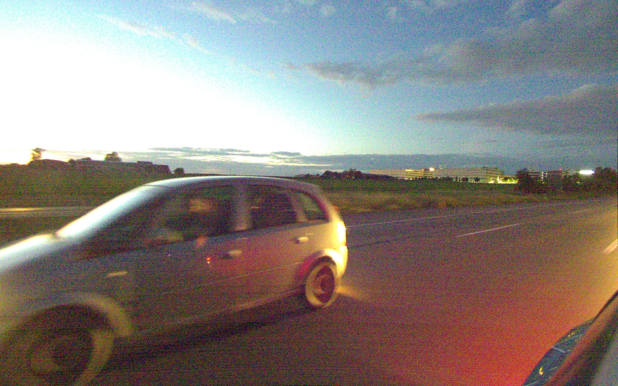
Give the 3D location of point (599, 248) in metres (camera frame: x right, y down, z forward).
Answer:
(7.60, 1.47, 8.24)

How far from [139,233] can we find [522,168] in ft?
220

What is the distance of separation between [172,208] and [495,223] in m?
14.3

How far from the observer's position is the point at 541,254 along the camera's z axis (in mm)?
7458

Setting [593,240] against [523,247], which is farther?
[593,240]

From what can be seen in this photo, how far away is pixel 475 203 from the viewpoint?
29834mm

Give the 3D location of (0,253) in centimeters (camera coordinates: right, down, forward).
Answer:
(-672, 136, 705)

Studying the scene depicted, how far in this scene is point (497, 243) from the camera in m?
8.76

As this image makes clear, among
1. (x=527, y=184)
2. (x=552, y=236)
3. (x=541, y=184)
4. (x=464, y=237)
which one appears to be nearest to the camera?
(x=464, y=237)

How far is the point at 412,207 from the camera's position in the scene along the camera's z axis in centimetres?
2327

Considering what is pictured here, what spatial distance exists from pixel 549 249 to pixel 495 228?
4.25 m

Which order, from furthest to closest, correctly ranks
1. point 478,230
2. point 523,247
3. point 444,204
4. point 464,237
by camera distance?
1. point 444,204
2. point 478,230
3. point 464,237
4. point 523,247

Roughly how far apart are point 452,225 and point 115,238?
40.9 feet

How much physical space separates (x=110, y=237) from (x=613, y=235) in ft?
47.3

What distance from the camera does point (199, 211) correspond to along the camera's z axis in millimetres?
3096

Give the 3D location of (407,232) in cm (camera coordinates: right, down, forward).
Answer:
(349, 142, 1089)

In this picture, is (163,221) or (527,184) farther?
(527,184)

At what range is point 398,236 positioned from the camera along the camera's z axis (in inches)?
391

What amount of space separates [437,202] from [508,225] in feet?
43.5

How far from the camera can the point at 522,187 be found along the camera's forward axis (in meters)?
53.7

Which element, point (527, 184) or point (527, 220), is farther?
point (527, 184)

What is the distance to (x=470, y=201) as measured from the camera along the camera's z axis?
2999cm

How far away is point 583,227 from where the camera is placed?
12.6 metres
